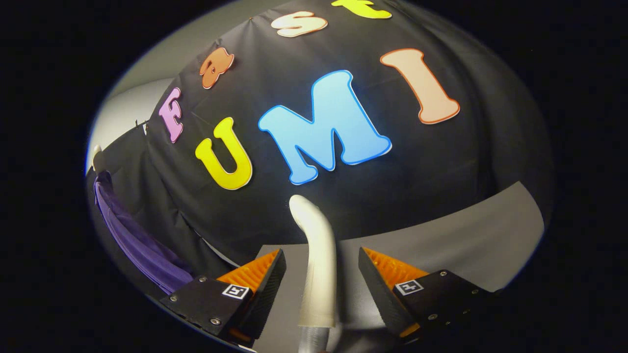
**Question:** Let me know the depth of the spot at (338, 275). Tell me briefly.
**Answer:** The spot at (338, 275) sits about 0.193m away.

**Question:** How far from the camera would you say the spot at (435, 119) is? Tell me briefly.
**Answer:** It's 0.329m away.

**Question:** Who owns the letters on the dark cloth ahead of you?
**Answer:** I can't tell who owns them from a photo.

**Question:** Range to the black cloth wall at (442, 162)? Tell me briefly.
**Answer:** The depth is 0.385m.

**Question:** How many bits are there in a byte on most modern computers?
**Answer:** Eight bits

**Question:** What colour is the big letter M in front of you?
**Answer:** Light blue

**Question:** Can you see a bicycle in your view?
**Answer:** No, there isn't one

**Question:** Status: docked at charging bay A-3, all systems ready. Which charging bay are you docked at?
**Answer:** I'm docked at charging bay A-3.

